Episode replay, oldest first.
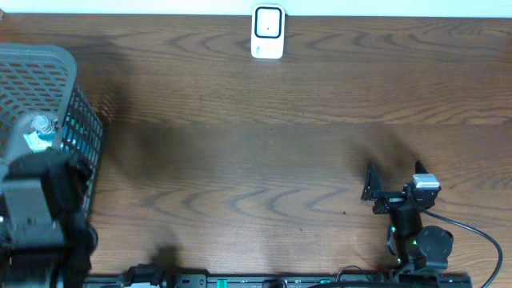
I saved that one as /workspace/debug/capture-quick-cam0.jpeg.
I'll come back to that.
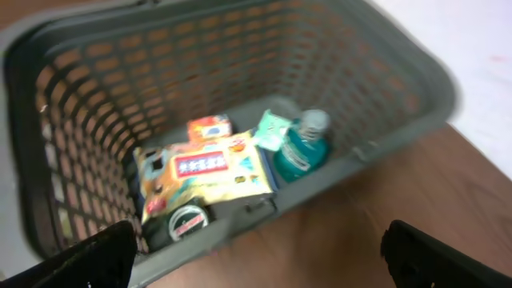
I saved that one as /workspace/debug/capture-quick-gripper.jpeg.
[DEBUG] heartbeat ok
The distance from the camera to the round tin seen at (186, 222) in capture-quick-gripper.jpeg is 38.7 cm.
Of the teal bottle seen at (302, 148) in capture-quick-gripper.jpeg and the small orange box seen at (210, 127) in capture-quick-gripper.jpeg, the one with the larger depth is the small orange box.
